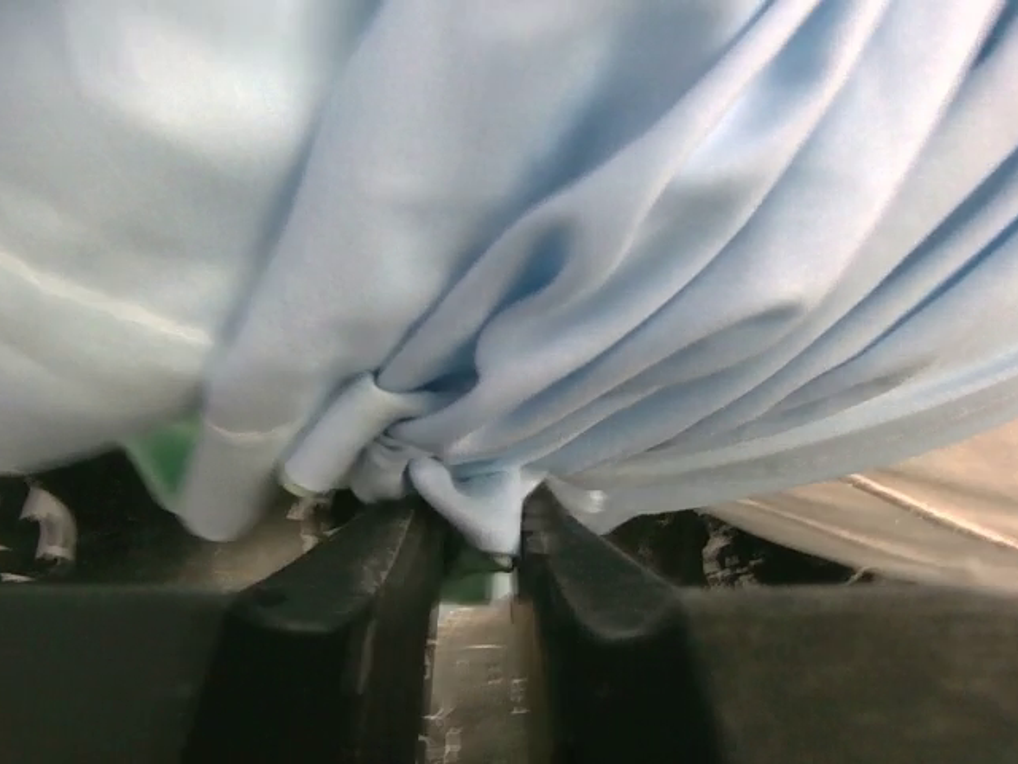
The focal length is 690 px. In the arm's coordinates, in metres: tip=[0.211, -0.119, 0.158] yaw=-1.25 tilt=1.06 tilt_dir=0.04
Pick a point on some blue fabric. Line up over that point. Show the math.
Blue fabric: at (646, 253)
Going straight down, the gripper lands at: (471, 470)
Gap right in the image ~ -0.004 m
Gap up in the image ~ 0.029 m
Image right, in the arm's axes = (cos(yaw), sin(yaw)) = (cos(-1.25), sin(-1.25)) = (0.315, -0.949)
Image up, in the arm's axes = (-sin(yaw), cos(yaw)) = (0.949, 0.315)
Move = gap right * image right + gap up * image up = -0.004 * (0.315, -0.949) + 0.029 * (0.949, 0.315) = (0.026, 0.013) m
Target = tip + move = (0.211, -0.119) + (0.026, 0.013) = (0.237, -0.106) m
Length of the move = sqrt(0.026**2 + 0.013**2) = 0.029 m
Already lined up (within 0.02 m)? 0.029 >= 0.02, so no
